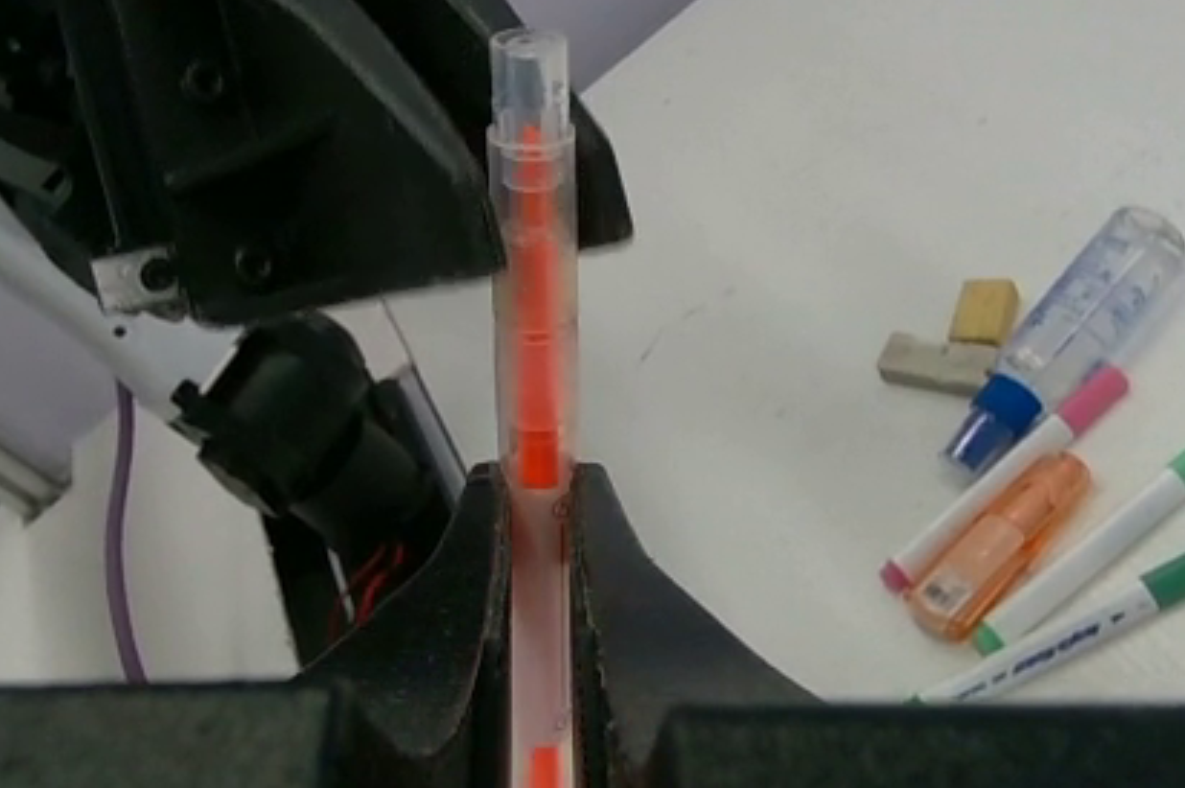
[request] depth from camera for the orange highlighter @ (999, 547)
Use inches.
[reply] 16.3 in
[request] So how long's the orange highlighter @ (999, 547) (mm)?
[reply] 85 mm
